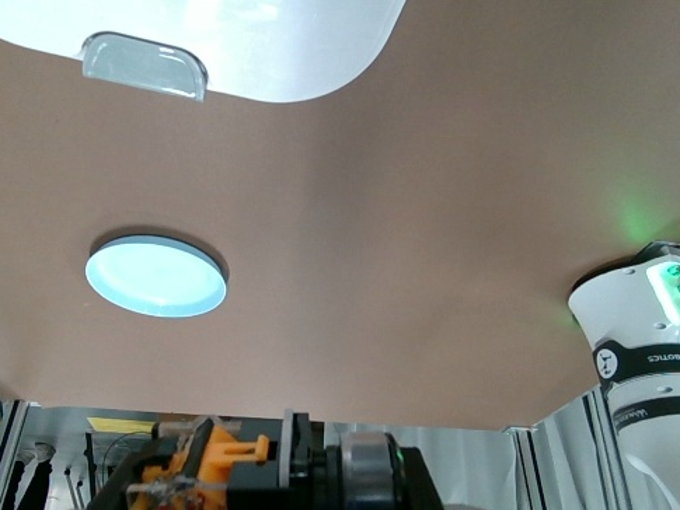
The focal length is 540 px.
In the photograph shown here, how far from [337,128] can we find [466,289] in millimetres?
345

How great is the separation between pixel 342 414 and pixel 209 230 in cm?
68.0

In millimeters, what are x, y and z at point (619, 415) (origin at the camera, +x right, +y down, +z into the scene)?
(334, 193, 660)

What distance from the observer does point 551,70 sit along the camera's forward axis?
0.475m

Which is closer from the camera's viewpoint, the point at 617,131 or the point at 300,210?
the point at 617,131

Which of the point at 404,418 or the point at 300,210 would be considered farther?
the point at 404,418

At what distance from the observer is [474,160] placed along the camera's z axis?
0.560 meters

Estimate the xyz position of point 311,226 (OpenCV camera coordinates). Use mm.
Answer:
(-34, -34, 644)

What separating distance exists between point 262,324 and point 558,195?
1.520 feet

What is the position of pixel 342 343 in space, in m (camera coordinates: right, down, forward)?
(0.004, 0.148, 0.901)

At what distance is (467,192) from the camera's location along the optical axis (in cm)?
60.0

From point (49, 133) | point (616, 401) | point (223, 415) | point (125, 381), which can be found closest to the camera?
point (49, 133)

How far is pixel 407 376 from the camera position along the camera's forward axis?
39.96 inches

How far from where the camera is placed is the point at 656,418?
0.624 meters

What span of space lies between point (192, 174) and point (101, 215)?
13.9cm

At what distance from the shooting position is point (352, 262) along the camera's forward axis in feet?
2.317

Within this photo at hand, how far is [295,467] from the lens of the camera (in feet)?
0.423

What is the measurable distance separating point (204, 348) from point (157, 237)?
0.318 m

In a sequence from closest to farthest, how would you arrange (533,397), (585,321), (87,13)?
(87,13), (585,321), (533,397)

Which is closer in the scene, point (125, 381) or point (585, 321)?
point (585, 321)

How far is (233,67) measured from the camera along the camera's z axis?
28.7 cm

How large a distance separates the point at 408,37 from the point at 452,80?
2.37 inches

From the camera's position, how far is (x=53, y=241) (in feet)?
2.165
